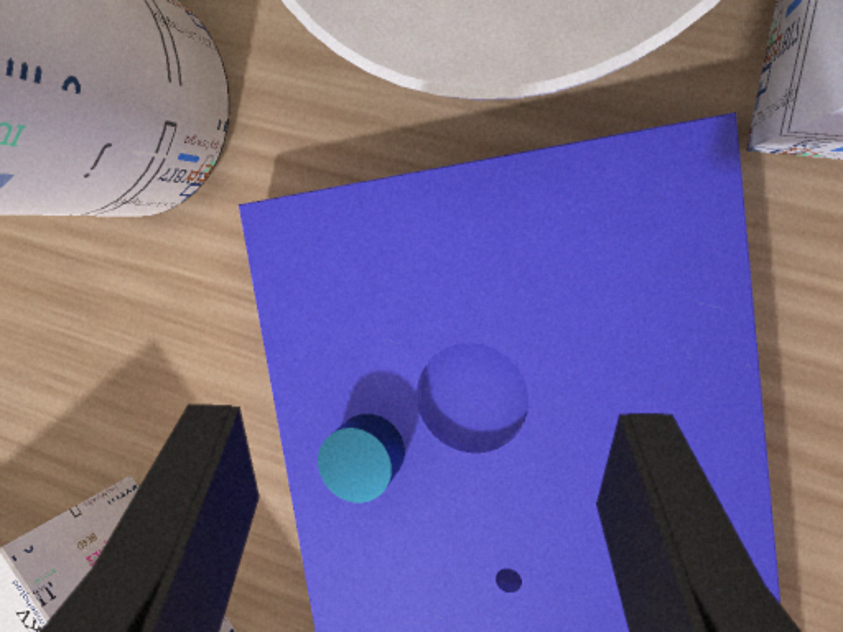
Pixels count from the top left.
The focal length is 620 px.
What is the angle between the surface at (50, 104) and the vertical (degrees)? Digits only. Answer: 0
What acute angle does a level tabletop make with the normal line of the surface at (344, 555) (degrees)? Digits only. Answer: 90
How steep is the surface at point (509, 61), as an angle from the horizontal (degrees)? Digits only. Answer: 45
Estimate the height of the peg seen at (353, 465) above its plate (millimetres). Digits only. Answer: 14
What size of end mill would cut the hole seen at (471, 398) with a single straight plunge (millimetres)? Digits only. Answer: 33
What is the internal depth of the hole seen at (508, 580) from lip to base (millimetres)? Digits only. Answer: 5
